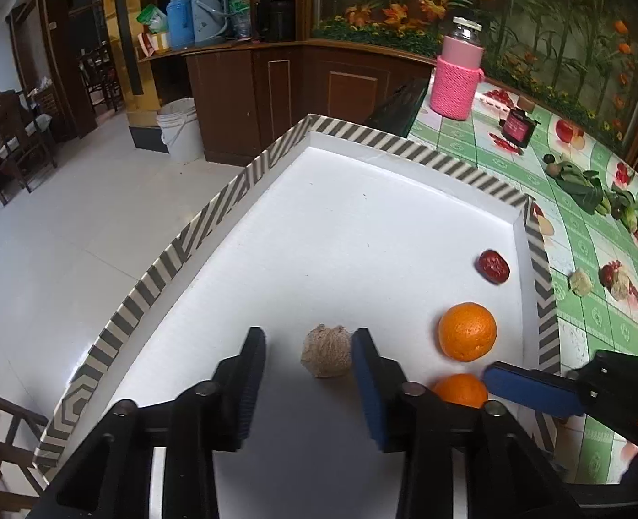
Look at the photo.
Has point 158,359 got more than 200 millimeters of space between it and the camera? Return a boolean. false
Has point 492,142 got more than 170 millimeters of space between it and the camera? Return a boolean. true
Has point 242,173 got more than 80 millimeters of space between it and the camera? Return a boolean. true
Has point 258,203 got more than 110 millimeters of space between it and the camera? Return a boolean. true
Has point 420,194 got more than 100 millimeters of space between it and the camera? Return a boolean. true
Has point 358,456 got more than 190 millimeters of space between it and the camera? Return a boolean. false
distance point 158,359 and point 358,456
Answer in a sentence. distance from point 158,359 to point 358,456 is roughly 115 millimeters
